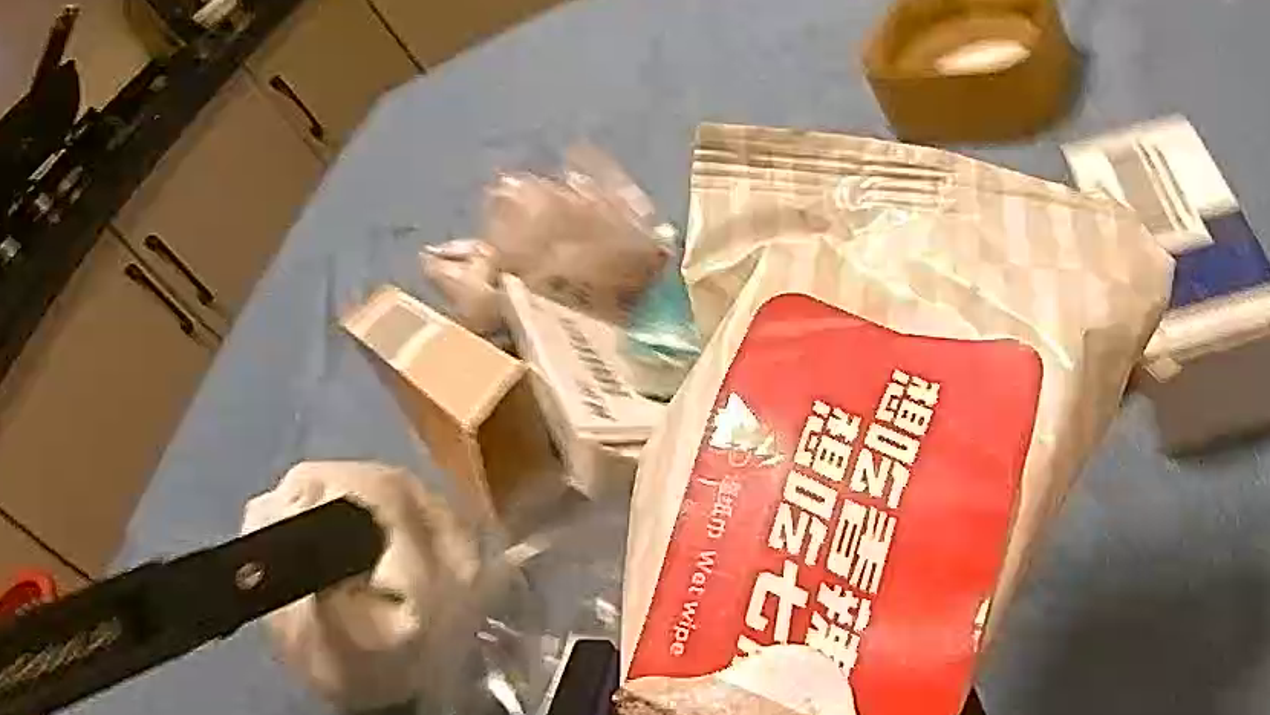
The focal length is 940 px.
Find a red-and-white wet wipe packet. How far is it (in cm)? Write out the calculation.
Location: (923, 329)
Edges: (635, 489), (1021, 571)
Apparent size = sqrt((1021 - 635)^2 + (571 - 489)^2) = 395 px
Physical size ≈ 4.9 cm
Distance from the camera = focal length * physical size / apparent size = 940 * 4.9 / 395 = 11.7 cm
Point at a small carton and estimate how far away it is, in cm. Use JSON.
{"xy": [1220, 371], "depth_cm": 17.9}
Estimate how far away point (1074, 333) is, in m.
0.114
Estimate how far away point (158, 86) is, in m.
1.376
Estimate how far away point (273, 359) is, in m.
0.448
